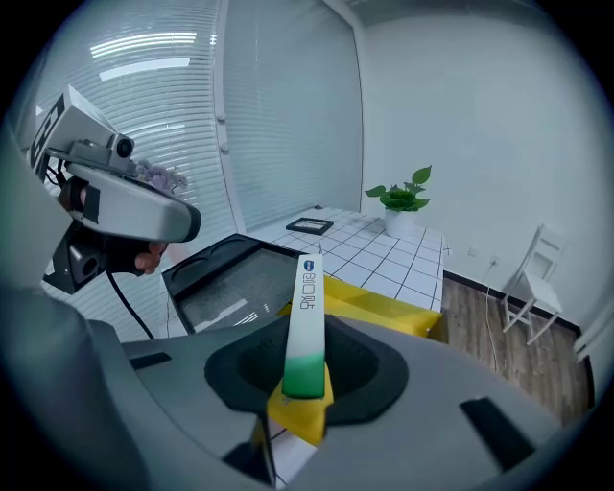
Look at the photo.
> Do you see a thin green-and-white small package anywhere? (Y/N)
Y.
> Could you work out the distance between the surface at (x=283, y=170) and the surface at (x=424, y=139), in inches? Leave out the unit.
45.8
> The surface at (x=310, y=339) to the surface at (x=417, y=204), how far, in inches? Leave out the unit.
18.3
